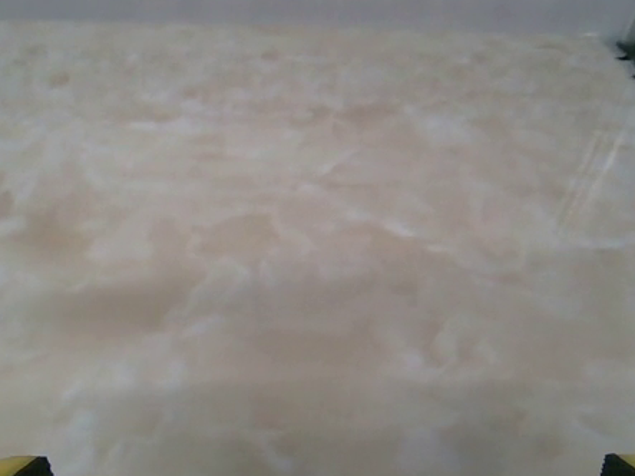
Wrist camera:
depth to point 194,179 (millimeters) ... 283
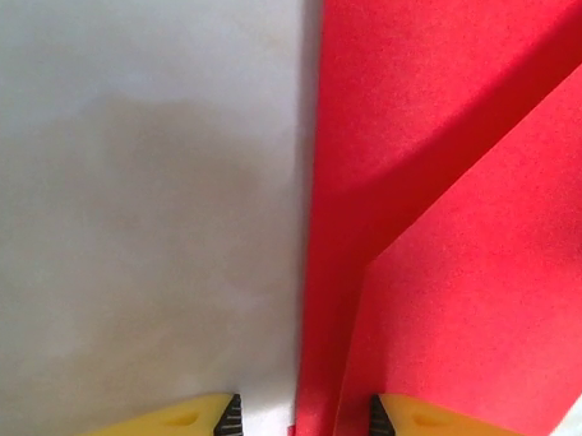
depth to point 452,191 (millimeters) ... 93
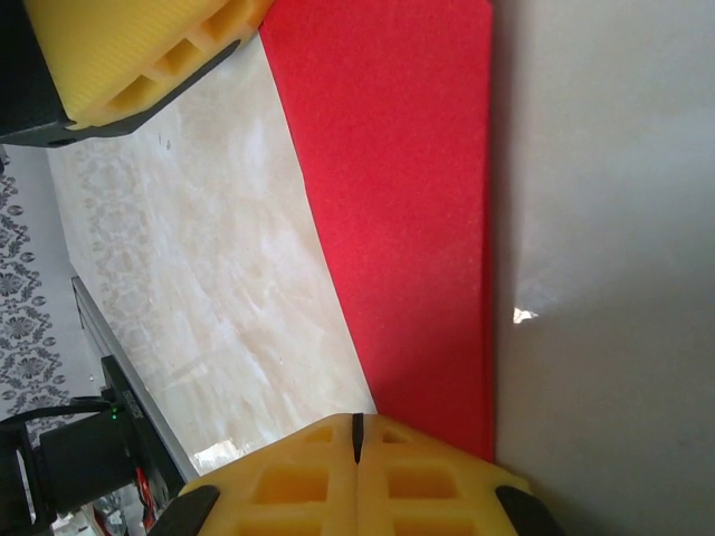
depth to point 35,75 (millimeters) ... 77
